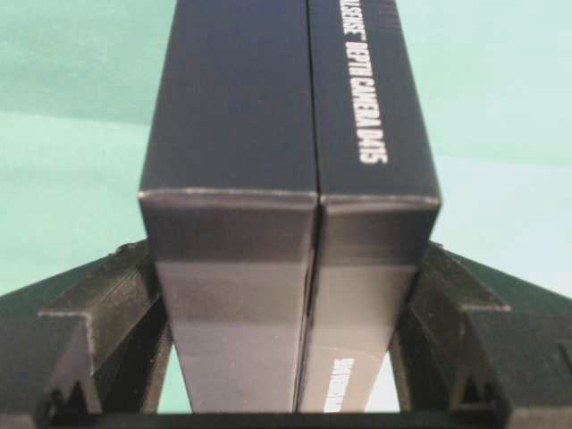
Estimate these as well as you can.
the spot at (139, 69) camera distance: 0.26 meters
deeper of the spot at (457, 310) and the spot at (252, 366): the spot at (252, 366)
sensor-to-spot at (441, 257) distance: 0.12 meters
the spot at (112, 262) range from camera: 0.12 meters
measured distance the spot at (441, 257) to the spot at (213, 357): 0.06 meters
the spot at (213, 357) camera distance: 0.13 meters
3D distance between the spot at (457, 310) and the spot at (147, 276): 0.06 meters
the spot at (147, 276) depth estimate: 0.12 meters
